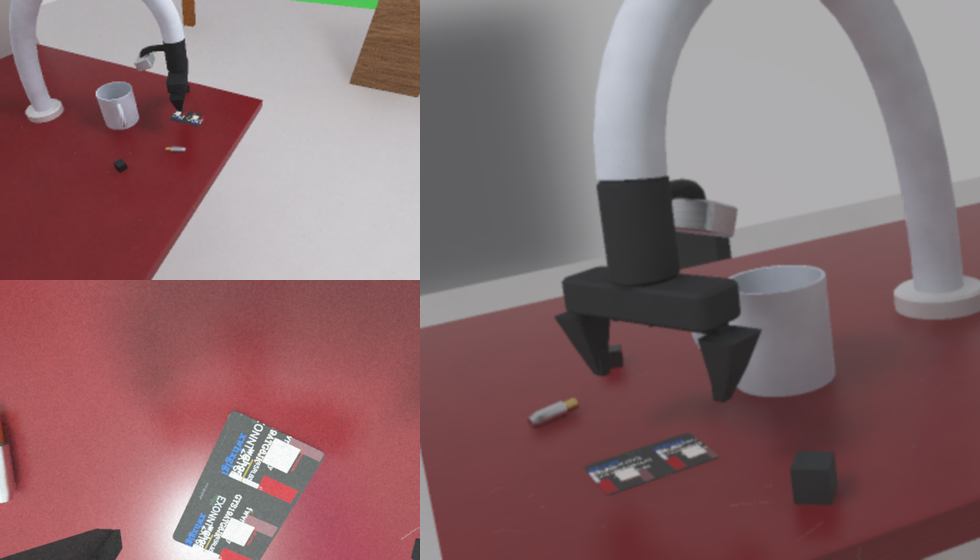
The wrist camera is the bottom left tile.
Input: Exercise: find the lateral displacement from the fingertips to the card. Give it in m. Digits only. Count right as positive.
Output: -0.006
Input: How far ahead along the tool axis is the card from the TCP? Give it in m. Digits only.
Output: 0.055
